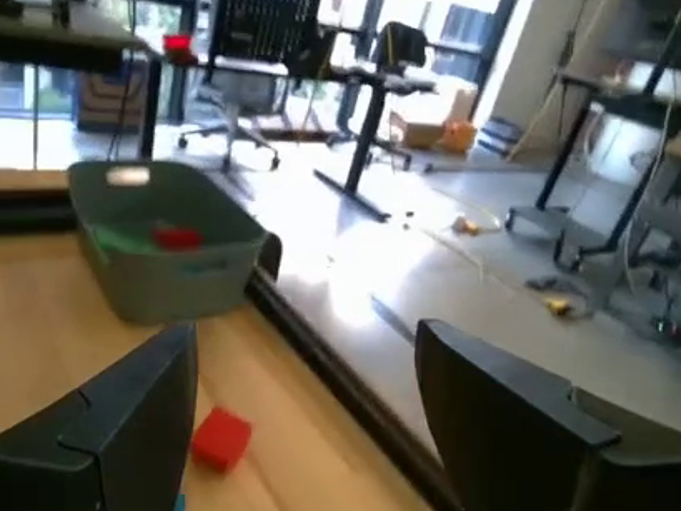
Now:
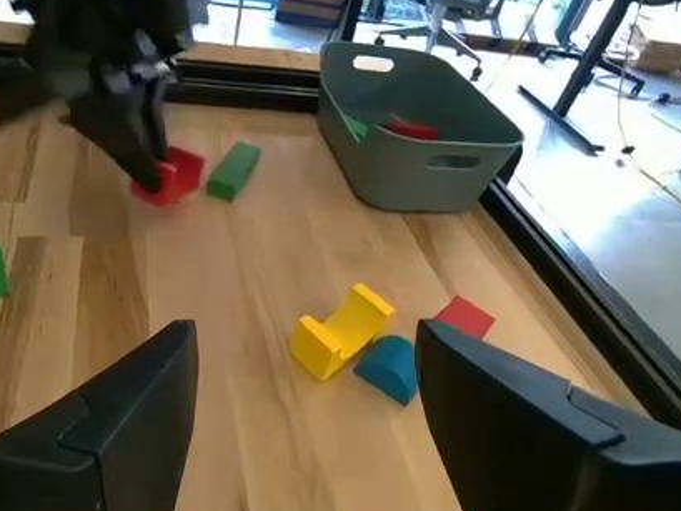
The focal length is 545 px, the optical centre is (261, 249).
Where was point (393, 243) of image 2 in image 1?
hidden
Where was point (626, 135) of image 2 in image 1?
[406, 202]
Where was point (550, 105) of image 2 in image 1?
[341, 184]
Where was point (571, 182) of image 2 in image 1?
[370, 247]
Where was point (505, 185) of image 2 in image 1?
[270, 275]
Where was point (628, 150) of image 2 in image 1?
[410, 214]
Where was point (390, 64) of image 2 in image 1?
[145, 176]
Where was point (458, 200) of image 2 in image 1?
[221, 300]
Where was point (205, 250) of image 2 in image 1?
out of view
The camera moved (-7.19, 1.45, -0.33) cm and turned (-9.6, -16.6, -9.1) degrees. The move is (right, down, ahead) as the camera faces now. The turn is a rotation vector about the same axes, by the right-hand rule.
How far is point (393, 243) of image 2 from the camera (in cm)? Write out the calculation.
In image 1: hidden, so can't triangulate
Estimated depth ≈ 44.6 cm
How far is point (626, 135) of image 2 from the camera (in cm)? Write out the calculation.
In image 1: (406, 202)
Lens distortion: small
Corrected for the turn = (406, 202) rotated by (9.6, 16.6, 9.1) degrees = (617, 136)
Shift in x = 617 - 626 = -9 px, too small to triangulate
Estimated depth ≈ 293.9 cm
